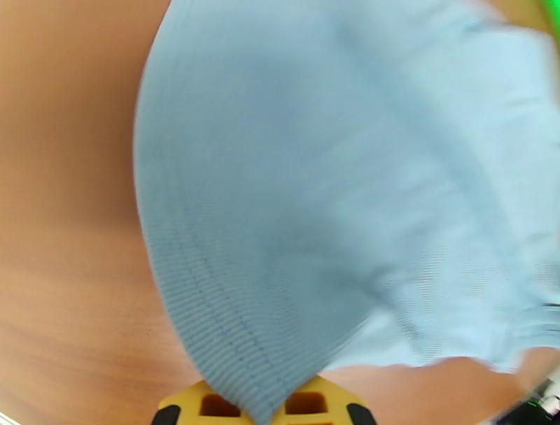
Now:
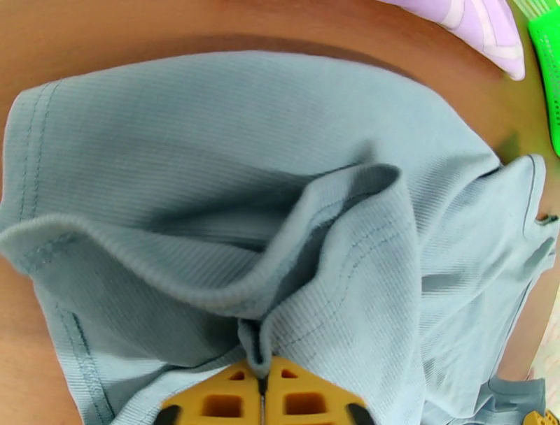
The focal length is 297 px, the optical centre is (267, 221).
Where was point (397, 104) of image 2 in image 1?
out of view
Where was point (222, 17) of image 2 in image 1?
out of view
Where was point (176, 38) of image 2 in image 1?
out of view
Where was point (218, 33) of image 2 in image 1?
out of view
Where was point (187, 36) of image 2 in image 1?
out of view
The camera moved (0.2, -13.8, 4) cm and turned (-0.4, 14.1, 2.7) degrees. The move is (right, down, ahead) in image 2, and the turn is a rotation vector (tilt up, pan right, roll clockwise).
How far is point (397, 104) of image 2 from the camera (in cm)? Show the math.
In image 1: out of view, so can't triangulate
Depth ≈ 11.2 cm
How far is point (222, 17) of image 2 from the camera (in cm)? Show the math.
In image 1: out of view, so can't triangulate
Depth ≈ 8.8 cm
